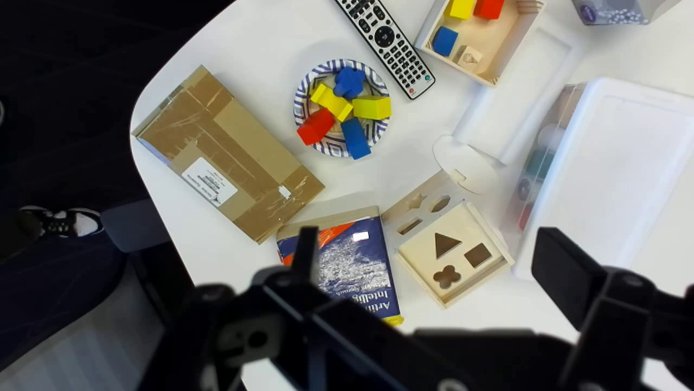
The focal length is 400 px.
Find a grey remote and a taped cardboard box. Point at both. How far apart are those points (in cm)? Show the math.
Grey remote: pixel (374, 23), depth ≈ 58.7 cm
Taped cardboard box: pixel (201, 132), depth ≈ 59.2 cm
Offset in the image plane ≈ 30.3 cm
Depth offset = 59.2 − 58.7 = 0.5 cm
Distance = √(offset in the image plane² + depth offset²) = √(30.3² + 0.5²) = 30.3 cm
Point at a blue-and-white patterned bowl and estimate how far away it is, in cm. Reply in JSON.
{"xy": [331, 145], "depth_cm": 64.7}
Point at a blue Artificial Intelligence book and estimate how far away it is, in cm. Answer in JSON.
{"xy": [355, 264], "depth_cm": 73.0}
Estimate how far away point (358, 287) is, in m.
0.751
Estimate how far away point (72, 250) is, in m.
1.573
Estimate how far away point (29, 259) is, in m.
1.580
